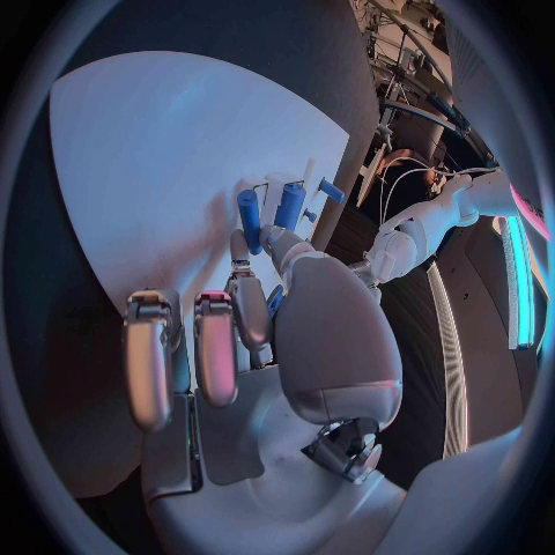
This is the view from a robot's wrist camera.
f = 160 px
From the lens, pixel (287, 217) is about 0.154 metres away.
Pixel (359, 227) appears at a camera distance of 1.870 metres.
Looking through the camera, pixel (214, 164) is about 0.089 metres away.
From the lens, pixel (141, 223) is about 0.067 metres away.
